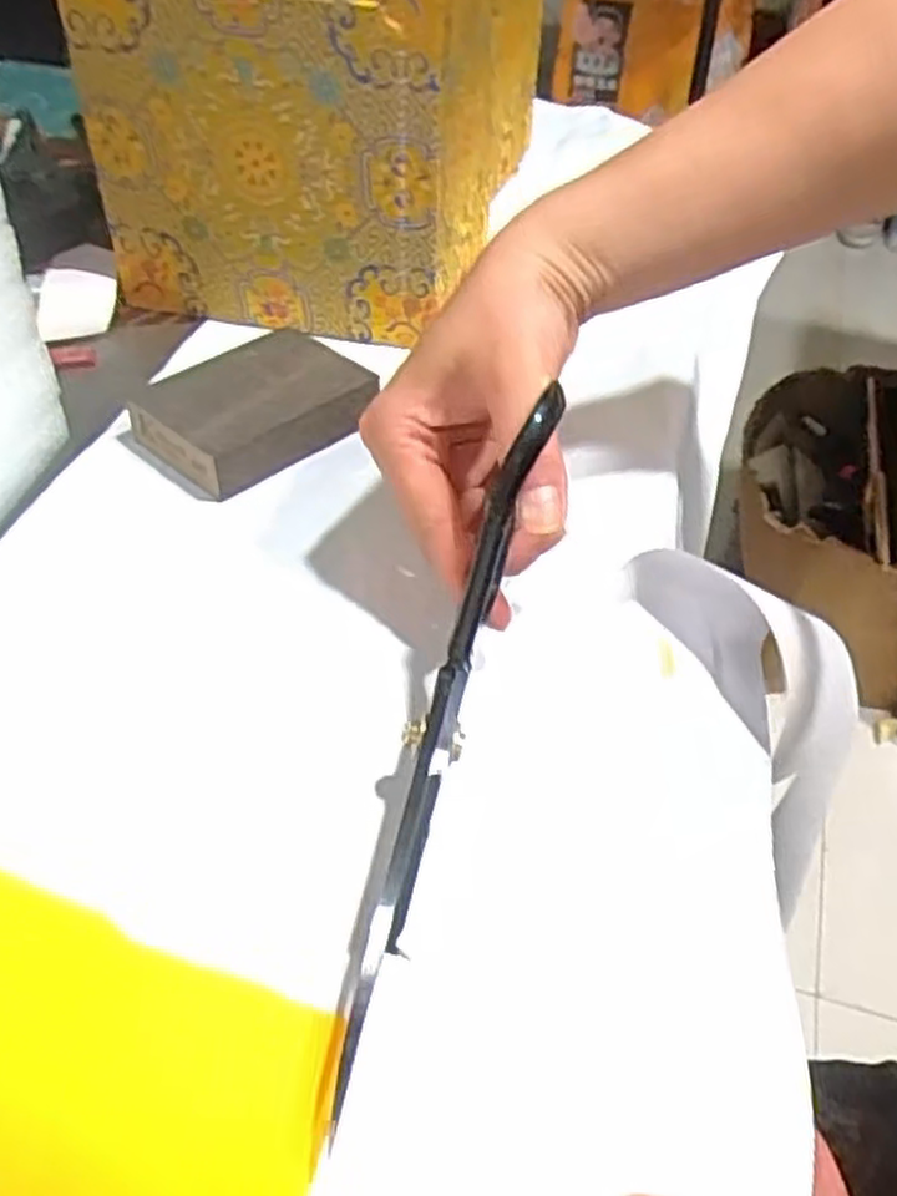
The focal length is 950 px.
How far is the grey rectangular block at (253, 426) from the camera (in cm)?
45.4
